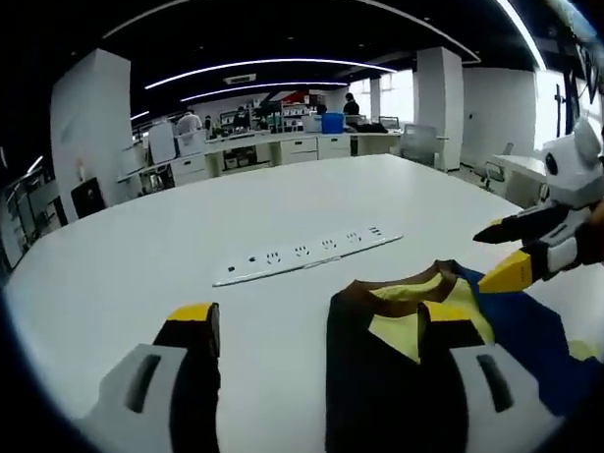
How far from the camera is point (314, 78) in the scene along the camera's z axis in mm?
5031

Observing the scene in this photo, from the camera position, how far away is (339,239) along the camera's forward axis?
333mm

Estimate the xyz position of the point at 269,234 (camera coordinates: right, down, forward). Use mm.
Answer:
(-58, 14, 368)

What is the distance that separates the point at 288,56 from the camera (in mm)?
3564

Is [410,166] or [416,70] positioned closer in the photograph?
[410,166]

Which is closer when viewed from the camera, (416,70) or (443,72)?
(443,72)

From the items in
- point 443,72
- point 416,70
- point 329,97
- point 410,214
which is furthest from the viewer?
point 329,97

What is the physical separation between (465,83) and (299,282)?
17.085ft

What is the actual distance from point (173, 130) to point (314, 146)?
152.9cm

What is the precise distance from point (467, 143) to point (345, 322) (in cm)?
498.8

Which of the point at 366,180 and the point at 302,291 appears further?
the point at 366,180

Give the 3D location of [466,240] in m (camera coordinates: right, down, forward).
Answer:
(0.285, 0.027, 0.277)

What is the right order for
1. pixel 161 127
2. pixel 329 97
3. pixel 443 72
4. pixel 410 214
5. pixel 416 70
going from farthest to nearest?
pixel 329 97, pixel 416 70, pixel 443 72, pixel 161 127, pixel 410 214

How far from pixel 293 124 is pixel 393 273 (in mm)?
4917

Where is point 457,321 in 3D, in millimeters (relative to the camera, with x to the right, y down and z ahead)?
(73, 47, 71)

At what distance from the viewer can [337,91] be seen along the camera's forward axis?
17.670 ft

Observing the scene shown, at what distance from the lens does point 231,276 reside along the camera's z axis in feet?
0.904

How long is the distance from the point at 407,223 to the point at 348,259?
0.501 ft

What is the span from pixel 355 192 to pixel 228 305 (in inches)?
15.83

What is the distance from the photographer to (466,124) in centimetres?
300.8

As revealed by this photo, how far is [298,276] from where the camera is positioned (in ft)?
0.876

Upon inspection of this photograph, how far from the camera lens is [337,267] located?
0.902 feet

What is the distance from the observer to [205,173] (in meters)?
1.869
